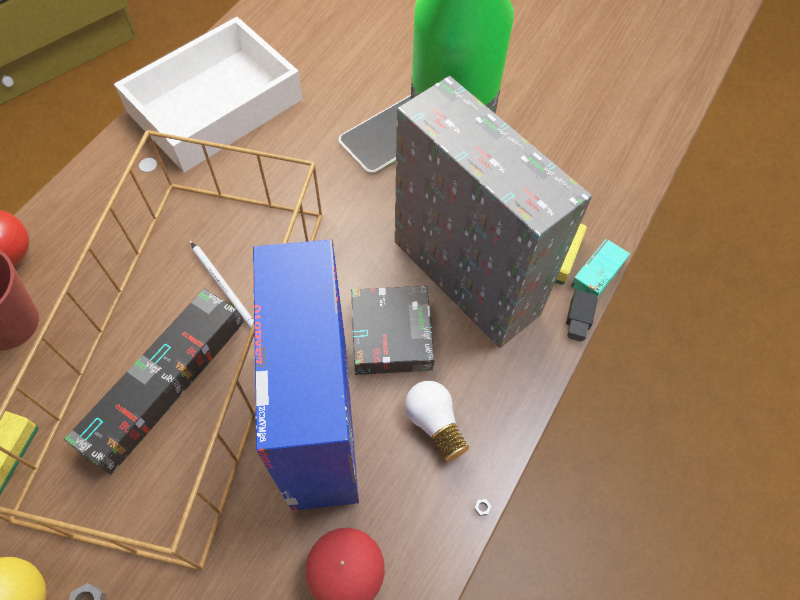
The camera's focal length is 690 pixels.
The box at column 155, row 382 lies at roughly 650 millimeters from the camera.
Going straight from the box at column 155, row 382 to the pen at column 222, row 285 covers 130 millimeters.
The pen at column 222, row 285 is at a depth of 731 millimeters.
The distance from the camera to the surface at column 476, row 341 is 714 millimeters.
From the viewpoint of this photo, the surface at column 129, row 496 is 634 millimeters away.
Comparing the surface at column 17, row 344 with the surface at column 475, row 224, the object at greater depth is the surface at column 17, row 344.
